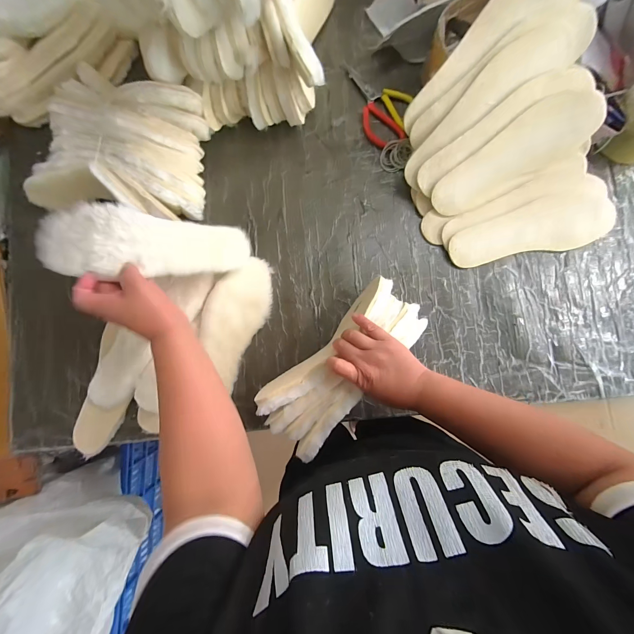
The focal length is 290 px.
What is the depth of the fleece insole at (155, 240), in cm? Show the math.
Edges: (35, 240), (249, 240)
Real size ≈ 29.1 cm
Size in pixels = 249 - 35 = 214 px
Depth = focal length · real size / size in pixels = 290 · 29.1 / 214 = 39.4 cm
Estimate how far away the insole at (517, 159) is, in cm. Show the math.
Edges: (433, 204), (601, 96)
Real size ≈ 31.7 cm
Size in pixels = √((601 - 433)² + (204 - 96)²) = 200 px
Depth = focal length · real size / size in pixels = 290 · 31.7 / 200 = 46.0 cm
